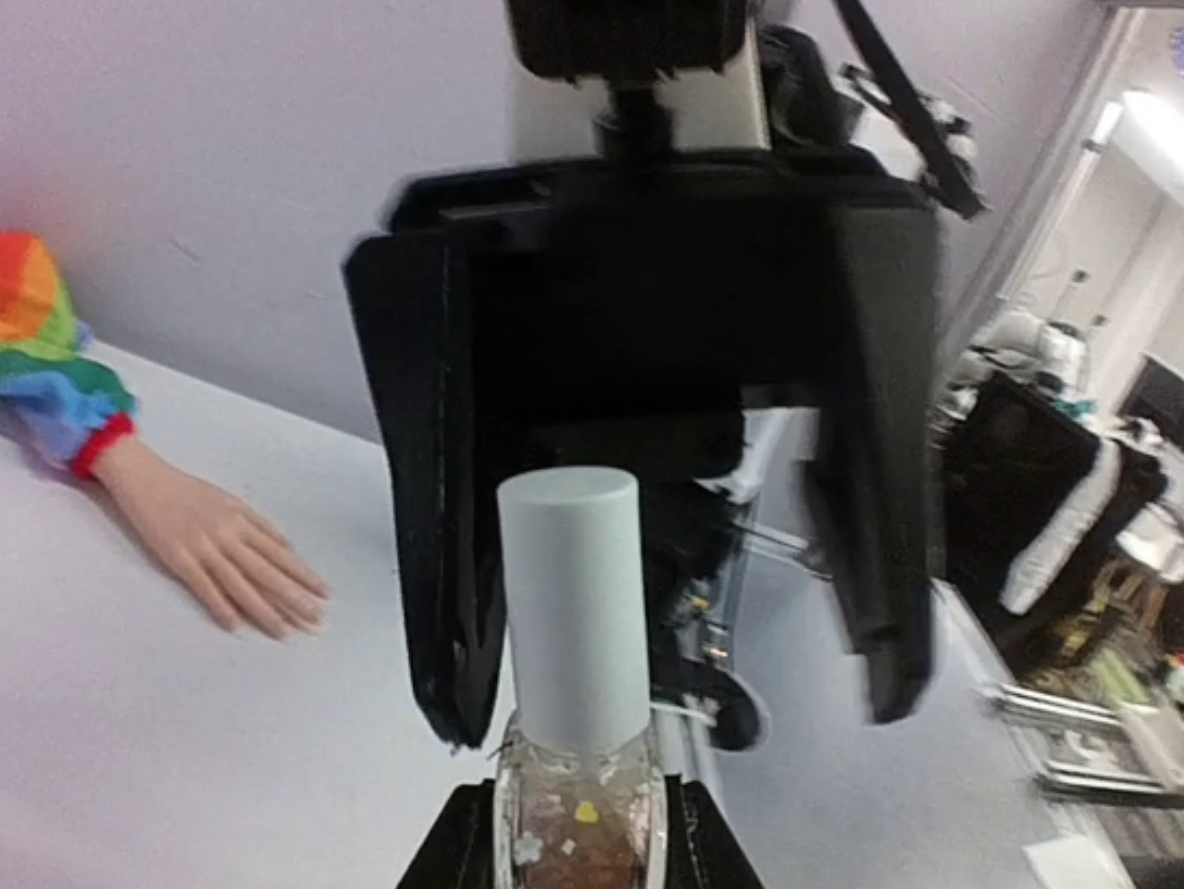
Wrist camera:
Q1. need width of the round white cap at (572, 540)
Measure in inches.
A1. About 0.6 inches

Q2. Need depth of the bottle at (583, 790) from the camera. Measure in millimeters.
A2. About 75 millimeters

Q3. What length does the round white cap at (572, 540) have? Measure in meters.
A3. About 0.033 meters

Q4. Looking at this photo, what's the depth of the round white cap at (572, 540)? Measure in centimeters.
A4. About 7.6 centimeters

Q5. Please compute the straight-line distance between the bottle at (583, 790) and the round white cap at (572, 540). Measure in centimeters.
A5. About 2.8 centimeters

